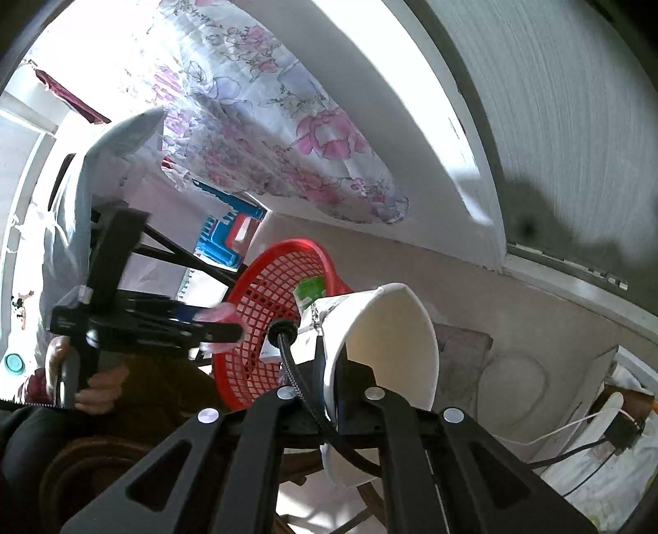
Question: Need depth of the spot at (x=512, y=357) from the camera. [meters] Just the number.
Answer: 0.42

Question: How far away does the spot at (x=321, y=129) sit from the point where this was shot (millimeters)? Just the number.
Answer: 239

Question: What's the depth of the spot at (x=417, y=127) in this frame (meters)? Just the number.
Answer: 0.25

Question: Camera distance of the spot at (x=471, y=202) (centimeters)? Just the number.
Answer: 34

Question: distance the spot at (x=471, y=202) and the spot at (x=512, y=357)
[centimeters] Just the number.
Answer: 35

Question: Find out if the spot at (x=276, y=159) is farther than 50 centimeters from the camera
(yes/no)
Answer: no

